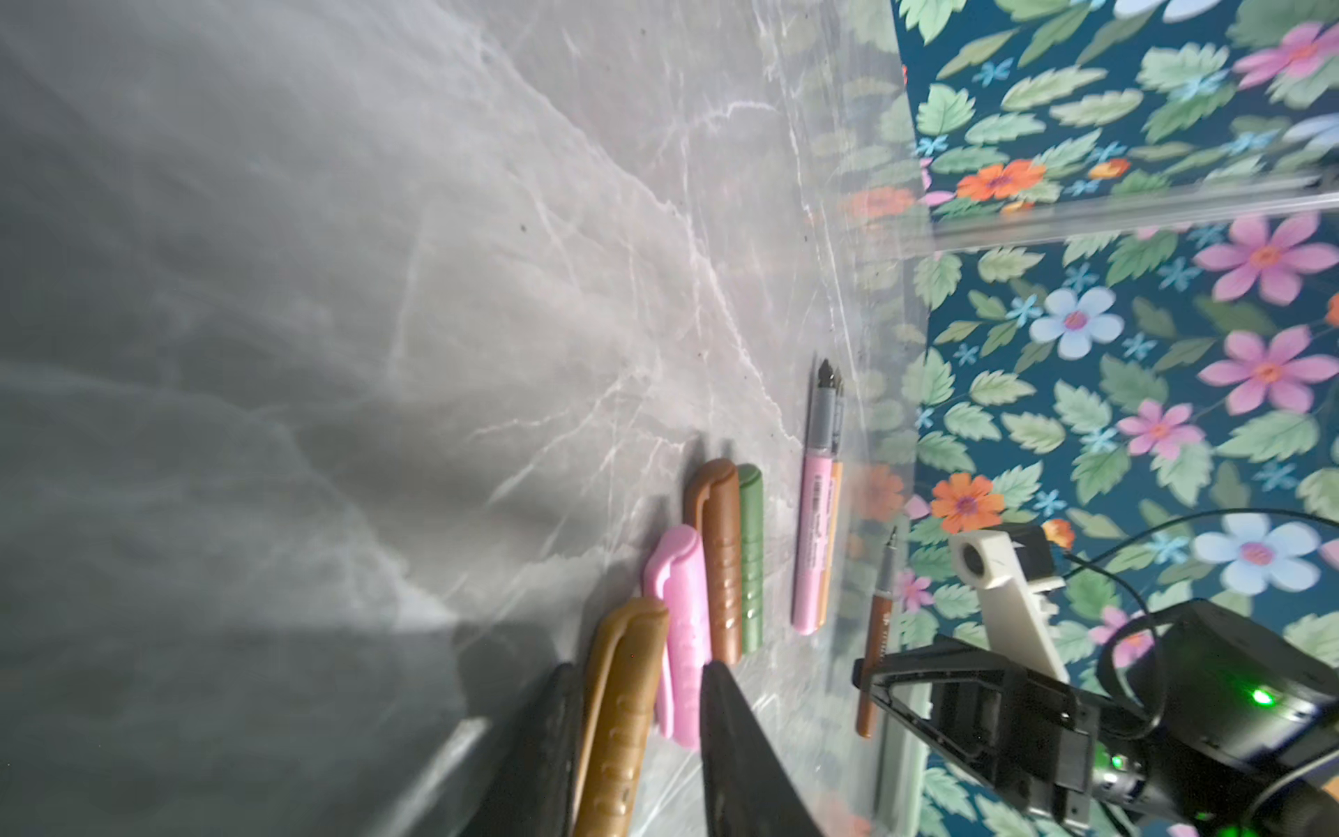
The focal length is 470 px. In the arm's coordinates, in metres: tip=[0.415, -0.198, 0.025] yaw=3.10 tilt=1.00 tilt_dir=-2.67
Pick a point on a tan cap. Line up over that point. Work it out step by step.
Tan cap: at (623, 724)
Going straight down, the gripper lands at: (583, 670)
Error right in the image: about 0.000 m
Error up in the image: about -0.008 m
Image right, in the arm's axes = (cos(yaw), sin(yaw)) = (cos(3.10), sin(3.10)) = (-0.999, 0.042)
Image up, in the arm's axes = (-sin(yaw), cos(yaw)) = (-0.042, -0.999)
Move = error right * image right + error up * image up = 0.000 * (-0.999, 0.042) + (-0.008) * (-0.042, -0.999) = (0.000, 0.008) m
Target = tip + move = (0.415, -0.198) + (0.000, 0.008) = (0.415, -0.190) m
Distance to move = sqrt(0.000^2 + 0.008^2) = 0.008 m
Lined up already (within 0.02 m)? 0.008 < 0.02, so yes
